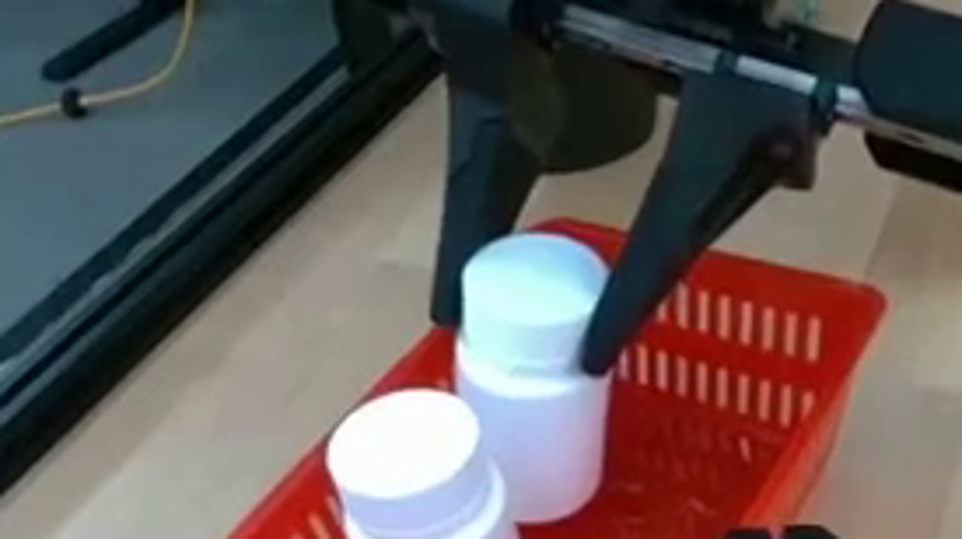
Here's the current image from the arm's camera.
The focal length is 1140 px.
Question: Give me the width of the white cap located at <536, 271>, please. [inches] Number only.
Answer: 1.2

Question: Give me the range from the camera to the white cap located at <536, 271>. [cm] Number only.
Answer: 27.6

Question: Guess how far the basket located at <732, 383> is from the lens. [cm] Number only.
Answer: 34.5

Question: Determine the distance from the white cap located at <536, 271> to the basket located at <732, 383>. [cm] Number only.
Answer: 9.2

